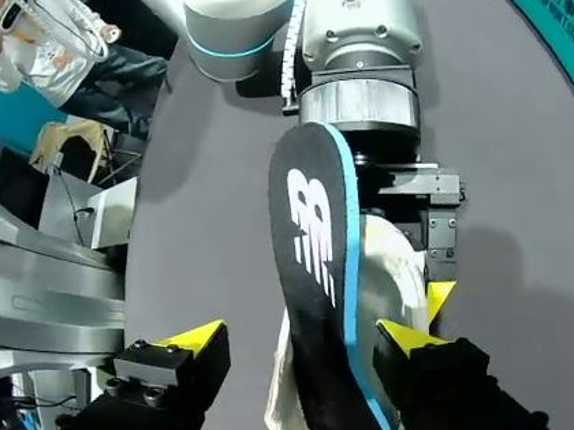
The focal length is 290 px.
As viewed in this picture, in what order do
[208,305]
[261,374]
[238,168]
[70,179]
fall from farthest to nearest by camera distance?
[70,179], [238,168], [208,305], [261,374]

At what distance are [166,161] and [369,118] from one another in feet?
1.172

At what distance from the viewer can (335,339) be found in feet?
0.377

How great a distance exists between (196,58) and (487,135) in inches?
12.42

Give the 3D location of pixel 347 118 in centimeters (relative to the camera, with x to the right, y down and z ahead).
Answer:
(2.7, -4.4, 12.4)

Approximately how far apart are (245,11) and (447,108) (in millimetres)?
210

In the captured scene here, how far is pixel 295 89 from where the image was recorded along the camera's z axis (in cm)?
22.9

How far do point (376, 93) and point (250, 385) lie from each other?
27.0 centimetres

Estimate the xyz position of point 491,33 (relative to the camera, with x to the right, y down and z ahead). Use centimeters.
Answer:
(24.8, -22.8, 23.8)

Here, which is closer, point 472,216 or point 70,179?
point 472,216

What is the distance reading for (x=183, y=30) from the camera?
271mm

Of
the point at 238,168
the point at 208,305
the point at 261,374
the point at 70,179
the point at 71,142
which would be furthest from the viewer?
the point at 71,142

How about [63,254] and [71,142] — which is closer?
[63,254]

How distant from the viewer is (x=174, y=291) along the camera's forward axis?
1.065ft

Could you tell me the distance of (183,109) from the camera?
425 millimetres

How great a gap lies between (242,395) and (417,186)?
9.87 inches

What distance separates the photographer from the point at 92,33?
0.885 metres

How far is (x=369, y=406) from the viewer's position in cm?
10.6

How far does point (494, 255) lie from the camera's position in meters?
0.191

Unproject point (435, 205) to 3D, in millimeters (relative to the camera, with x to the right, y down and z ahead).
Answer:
(97, -7, 173)

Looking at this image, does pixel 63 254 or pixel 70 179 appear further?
pixel 70 179

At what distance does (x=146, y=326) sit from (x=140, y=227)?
0.474 feet

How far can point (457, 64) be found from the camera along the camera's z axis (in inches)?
9.81
